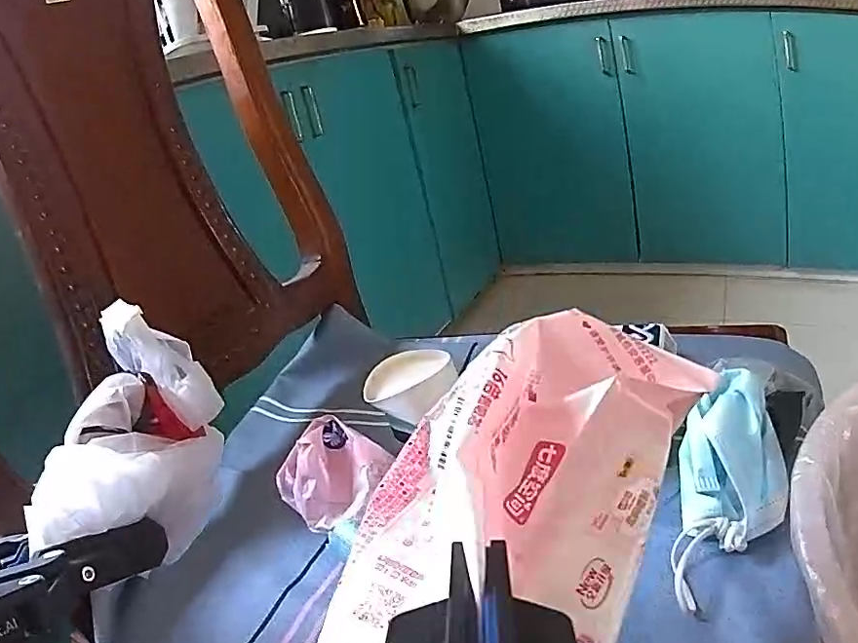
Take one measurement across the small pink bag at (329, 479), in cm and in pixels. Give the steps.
Real span: about 5.9 cm
Edge pixels: (304, 520), (360, 432)
Span in pixels = sqrt((360 - 304)^2 + (520 - 432)^2) = 104 px
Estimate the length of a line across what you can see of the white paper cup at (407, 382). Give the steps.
Real span: about 4.8 cm
Edge pixels: (382, 410), (439, 348)
Span in pixels = sqrt((439 - 382)^2 + (410 - 348)^2) = 84 px
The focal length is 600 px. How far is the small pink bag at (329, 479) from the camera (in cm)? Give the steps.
Distance = focal length * real span / span in pixels = 600 * 5.9 / 104 = 34.0 cm
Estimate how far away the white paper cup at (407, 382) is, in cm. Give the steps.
Distance = focal length * real span / span in pixels = 600 * 4.8 / 84 = 34.3 cm
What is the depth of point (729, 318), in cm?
137.5
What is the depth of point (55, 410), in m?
0.599
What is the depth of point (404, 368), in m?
0.335
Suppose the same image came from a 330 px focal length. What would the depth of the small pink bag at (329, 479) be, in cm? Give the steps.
Distance = focal length * real span / span in pixels = 330 * 5.9 / 104 = 18.7 cm
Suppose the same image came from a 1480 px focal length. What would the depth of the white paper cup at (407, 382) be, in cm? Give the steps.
Distance = focal length * real span / span in pixels = 1480 * 4.8 / 84 = 84.6 cm
